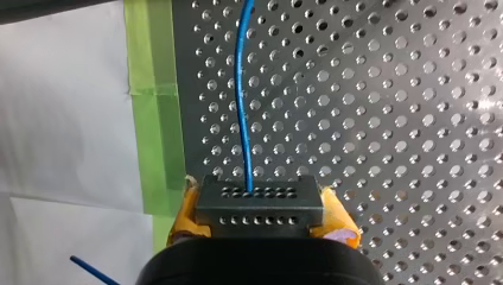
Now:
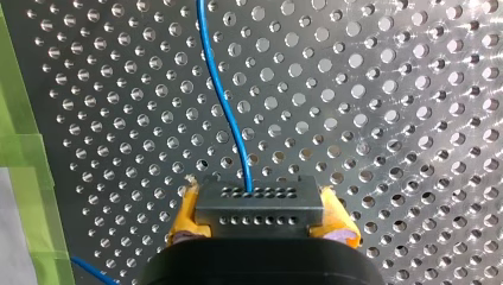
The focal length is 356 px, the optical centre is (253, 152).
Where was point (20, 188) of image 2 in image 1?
[160, 234]
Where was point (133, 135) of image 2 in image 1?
hidden
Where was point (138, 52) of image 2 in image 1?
[287, 138]
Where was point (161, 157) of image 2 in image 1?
hidden
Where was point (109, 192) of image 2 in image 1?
hidden
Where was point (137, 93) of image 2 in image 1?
[279, 170]
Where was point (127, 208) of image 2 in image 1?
hidden
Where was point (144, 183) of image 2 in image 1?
hidden
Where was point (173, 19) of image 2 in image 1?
[324, 117]
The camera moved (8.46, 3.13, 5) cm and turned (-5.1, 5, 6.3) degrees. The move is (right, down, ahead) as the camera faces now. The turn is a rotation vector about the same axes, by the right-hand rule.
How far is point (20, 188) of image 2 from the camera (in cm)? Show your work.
In image 1: (160, 234)
Lens distortion: small
With the camera's turn undone = (160, 234) rotated by (5.1, -5, -6.3) degrees = (136, 214)
Parallax in x = 136 - 20 = 116 px
Pixels from centre = 136 - 253 = -117 px
Depth = (focal length · move right - pixels from centre · move ahead) / parallax = (356 · 8.46 - (-117) · 5) / 116 = (3011.76 - (-585)) / 116 = 3596.76 / 116 = 31.0 cm
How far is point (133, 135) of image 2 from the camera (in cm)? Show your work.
In image 1: hidden, so can't triangulate
Depth ≈ 28.3 cm
